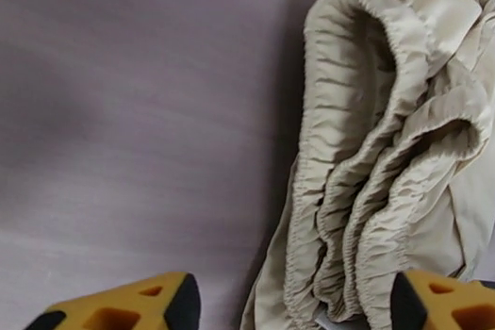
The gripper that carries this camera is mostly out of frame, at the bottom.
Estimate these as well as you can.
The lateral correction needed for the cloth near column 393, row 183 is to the right.
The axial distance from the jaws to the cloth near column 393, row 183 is 8 cm.
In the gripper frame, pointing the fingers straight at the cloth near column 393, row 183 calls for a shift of 5 cm right and 2 cm down.
